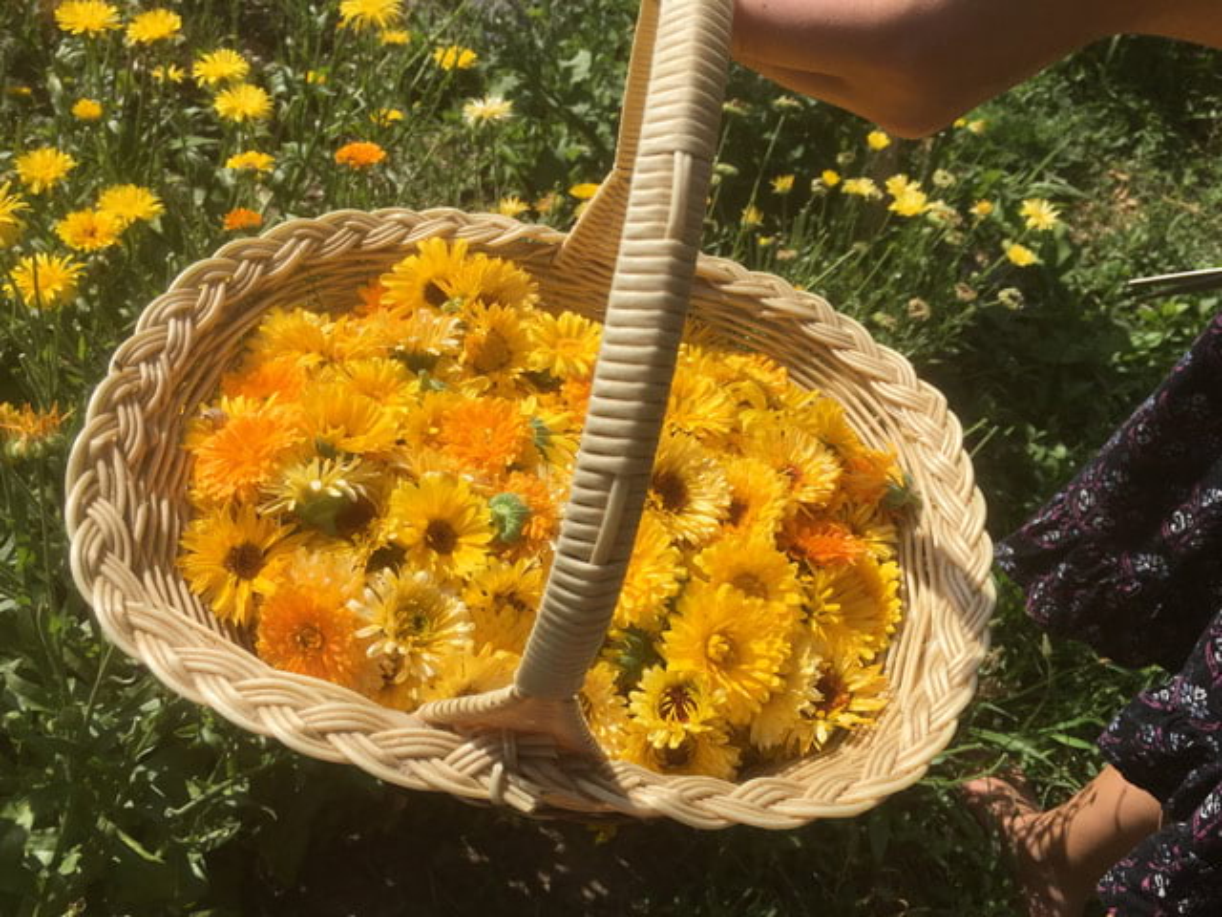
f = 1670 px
The woven basket rim — how long is it? Tell me briefly.
Best guess, 0.369m.

Could a parallel gripper set to 0.022m close around the orange flower at <484, 434>? (yes/no)
No.

Give me a length estimate for the pile of flowers. Tell me briefly.
About 0.332m.

